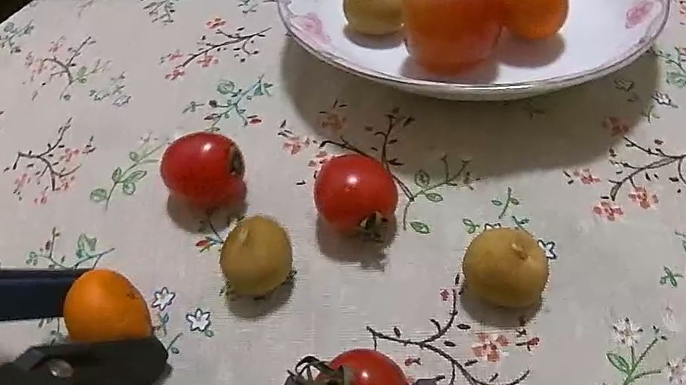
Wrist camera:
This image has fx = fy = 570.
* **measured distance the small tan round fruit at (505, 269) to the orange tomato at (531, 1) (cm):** 12.2
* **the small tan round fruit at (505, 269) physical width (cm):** 2.7
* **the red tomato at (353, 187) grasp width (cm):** 2.8
